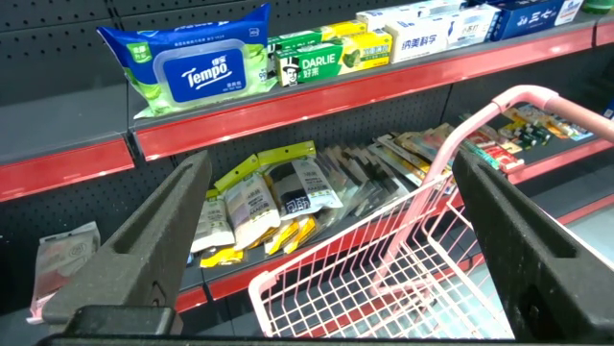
How far should the jaws open to grab the box at [342, 56], in millimeters? Reply in plain English. -> About 52 millimetres.
